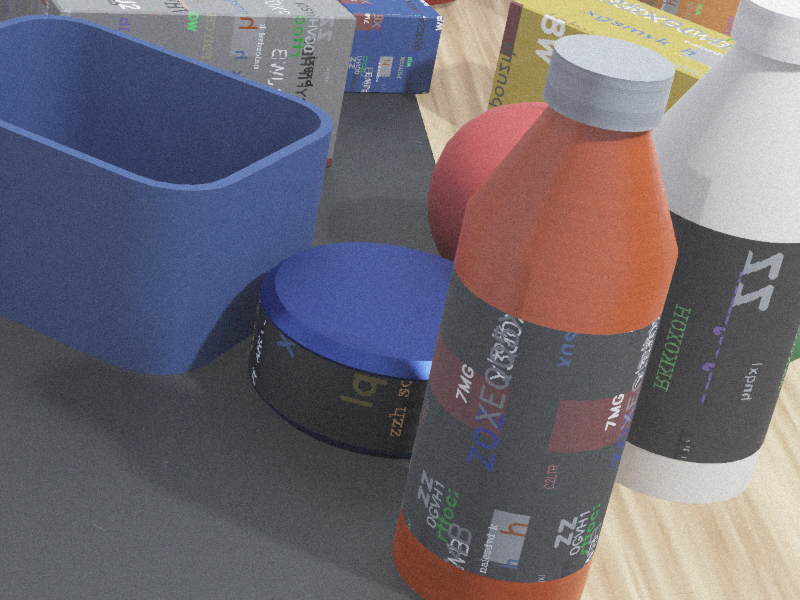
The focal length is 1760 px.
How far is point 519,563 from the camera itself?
46.1cm

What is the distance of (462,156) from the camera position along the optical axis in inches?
24.14

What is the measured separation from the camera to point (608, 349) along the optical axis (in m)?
0.434

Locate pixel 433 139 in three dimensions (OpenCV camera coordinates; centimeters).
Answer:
(1.5, -7.0, 77.0)

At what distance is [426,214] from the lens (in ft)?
2.295

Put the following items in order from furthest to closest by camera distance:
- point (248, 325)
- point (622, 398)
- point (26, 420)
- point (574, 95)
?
1. point (248, 325)
2. point (26, 420)
3. point (622, 398)
4. point (574, 95)

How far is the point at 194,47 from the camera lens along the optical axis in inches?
26.38

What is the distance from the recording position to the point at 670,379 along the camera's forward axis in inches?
20.65

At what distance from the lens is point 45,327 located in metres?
0.562

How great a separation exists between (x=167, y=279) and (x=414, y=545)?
0.123 metres

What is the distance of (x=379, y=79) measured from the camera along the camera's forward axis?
0.804 metres

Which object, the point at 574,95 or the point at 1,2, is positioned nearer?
the point at 574,95

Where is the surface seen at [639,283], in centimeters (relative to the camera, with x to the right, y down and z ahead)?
(5.8, -0.4, 42.8)

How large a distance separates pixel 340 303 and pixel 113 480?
0.302ft

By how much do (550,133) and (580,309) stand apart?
43 millimetres

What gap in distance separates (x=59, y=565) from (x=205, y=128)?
0.212 metres

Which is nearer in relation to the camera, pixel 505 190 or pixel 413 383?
pixel 505 190

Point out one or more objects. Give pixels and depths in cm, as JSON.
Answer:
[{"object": "bottle", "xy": [544, 339], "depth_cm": 43.1}]
